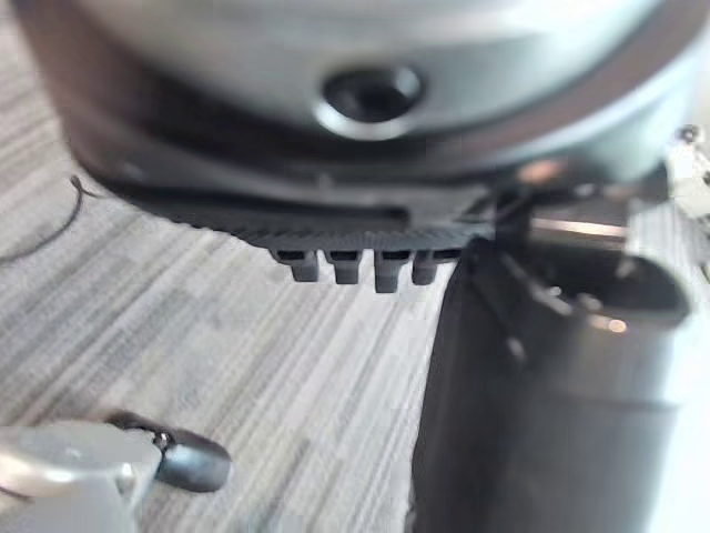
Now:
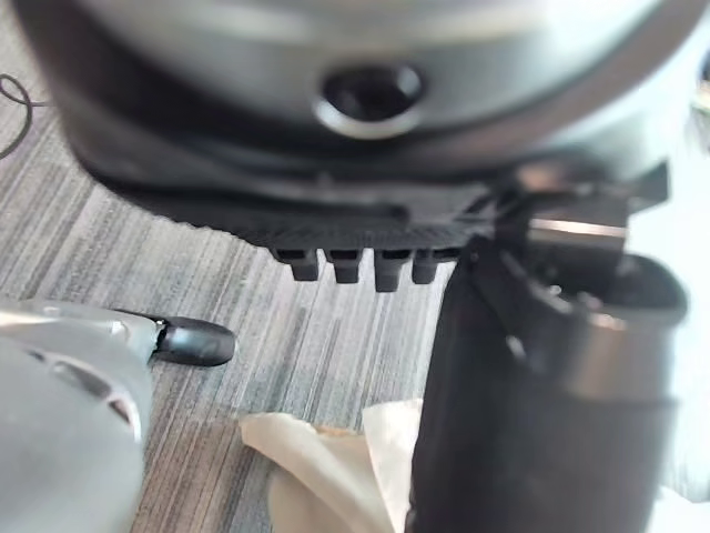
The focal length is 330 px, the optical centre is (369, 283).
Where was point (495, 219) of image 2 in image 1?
on the gripper
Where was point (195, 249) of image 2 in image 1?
[222, 361]
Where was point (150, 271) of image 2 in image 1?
[172, 376]
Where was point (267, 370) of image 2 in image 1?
[252, 507]
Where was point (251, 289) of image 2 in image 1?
[261, 411]
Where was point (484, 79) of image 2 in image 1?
moved
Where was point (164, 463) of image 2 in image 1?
out of view
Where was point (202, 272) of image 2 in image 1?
[220, 386]
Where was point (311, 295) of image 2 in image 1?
[316, 428]
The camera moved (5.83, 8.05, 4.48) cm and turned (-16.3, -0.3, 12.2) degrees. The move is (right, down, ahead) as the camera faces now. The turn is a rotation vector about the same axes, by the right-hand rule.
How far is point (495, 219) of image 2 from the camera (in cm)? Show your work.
Match in image 1: it moves with the camera, so can't triangulate
Depth by eye ≈ 6.0 cm
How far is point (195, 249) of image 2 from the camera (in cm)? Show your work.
Match in image 1: (222, 361)
Lens distortion: small
Corrected for the turn = (222, 361) rotated by (16.3, 0.3, -12.2) degrees = (239, 294)
Shift in y = 294 - 249 = 45 px
Pixels from centre = 294 - 283 = 11 px
Depth = (focal length · move down - pixels from centre · move ahead) / shift = (330 · 8.05 - 11 · 4.48) / 45 = (2656.5 - 49.28) / 45 = 2607.22 / 45 = 57.9 cm
